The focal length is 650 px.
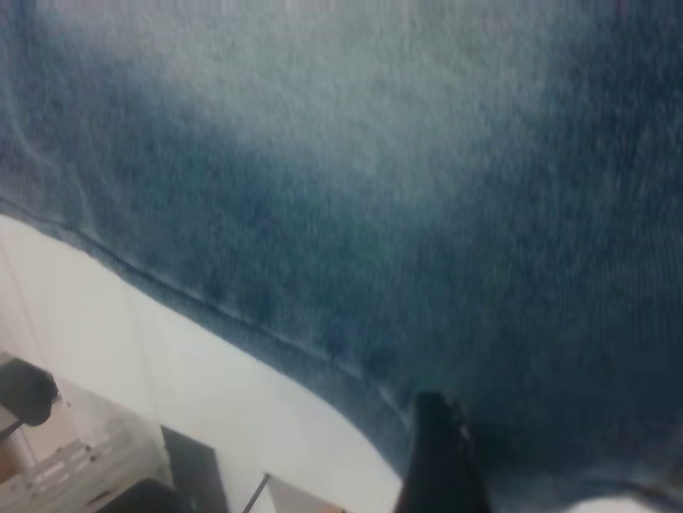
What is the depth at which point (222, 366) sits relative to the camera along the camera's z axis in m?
0.248

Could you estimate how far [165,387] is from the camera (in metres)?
0.288

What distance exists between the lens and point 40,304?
353mm

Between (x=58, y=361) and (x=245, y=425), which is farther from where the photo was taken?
(x=58, y=361)

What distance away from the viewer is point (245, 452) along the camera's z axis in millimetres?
261

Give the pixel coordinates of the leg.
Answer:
(372, 193)

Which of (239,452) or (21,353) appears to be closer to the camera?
(239,452)

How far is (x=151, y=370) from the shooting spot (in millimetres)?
292

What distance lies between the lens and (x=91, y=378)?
13.56 inches

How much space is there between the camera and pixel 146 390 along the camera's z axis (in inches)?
11.94

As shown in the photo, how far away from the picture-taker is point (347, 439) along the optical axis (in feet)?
0.697

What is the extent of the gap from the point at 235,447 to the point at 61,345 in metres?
0.144

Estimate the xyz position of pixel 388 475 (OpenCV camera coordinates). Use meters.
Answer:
(0.017, 0.067, 0.205)

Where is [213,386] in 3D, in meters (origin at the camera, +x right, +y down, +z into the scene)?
(-0.048, 0.049, 0.259)

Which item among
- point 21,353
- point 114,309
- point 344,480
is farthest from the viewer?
point 21,353

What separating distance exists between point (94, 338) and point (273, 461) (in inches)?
4.95

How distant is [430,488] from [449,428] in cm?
1.9

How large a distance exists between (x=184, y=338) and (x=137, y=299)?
31 mm
